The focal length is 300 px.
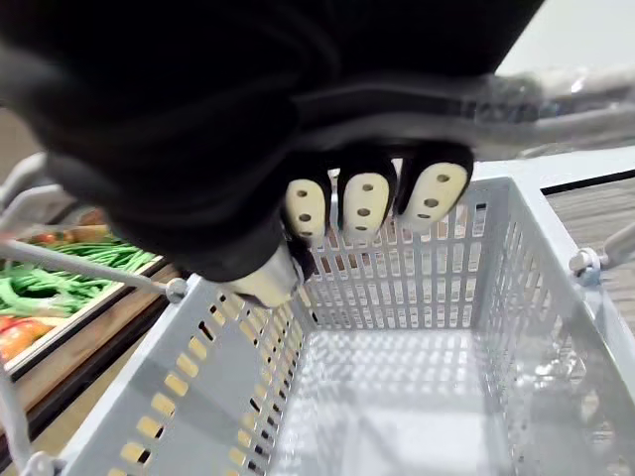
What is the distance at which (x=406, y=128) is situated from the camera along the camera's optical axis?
2.68 inches

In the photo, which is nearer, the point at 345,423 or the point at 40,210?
the point at 40,210

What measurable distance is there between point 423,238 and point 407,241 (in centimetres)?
1.5

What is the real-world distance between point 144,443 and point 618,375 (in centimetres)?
22.4

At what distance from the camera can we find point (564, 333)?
0.14 meters

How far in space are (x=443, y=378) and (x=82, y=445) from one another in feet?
0.97

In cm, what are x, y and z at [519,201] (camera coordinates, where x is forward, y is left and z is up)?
(19.7, -13.8, 3.2)

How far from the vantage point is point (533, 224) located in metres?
0.17

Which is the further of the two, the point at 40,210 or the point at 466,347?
the point at 466,347

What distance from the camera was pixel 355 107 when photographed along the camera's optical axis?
0.209 ft

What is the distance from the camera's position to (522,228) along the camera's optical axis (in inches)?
7.60

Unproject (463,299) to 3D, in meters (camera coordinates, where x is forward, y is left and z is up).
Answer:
(0.311, -0.160, -0.052)

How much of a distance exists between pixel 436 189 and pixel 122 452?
0.20 metres

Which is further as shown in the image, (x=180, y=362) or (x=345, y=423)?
(x=345, y=423)

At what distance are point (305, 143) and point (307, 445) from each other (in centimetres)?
31.1

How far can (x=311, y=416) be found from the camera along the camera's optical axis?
0.31 m

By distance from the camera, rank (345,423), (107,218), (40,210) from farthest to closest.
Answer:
(345,423) > (40,210) > (107,218)

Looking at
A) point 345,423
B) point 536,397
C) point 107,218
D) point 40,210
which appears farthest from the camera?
point 345,423

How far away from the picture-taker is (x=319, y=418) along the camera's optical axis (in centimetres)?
31.0

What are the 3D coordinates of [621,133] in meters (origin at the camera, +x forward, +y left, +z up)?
(0.061, -0.065, 0.024)

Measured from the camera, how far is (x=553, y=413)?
14.6 centimetres

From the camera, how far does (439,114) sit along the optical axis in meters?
0.06

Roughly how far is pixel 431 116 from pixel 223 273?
0.06 meters
